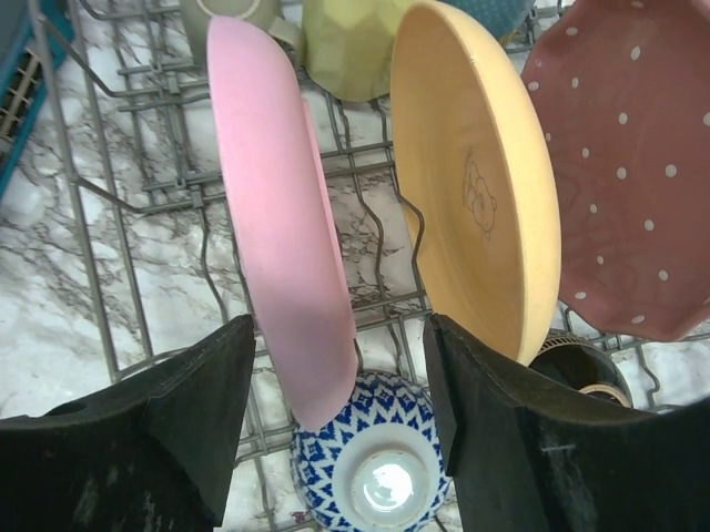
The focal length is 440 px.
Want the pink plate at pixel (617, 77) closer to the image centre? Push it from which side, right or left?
right
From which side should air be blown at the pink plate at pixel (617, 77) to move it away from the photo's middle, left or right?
left
